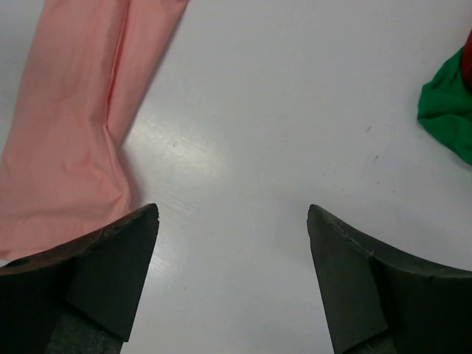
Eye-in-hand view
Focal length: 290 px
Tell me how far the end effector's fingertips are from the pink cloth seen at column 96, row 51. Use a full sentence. From the fingertips, the distance to the pink cloth seen at column 96, row 51 comes to 334 mm.
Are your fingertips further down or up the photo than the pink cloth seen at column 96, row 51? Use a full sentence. The fingertips are further down in the photo.
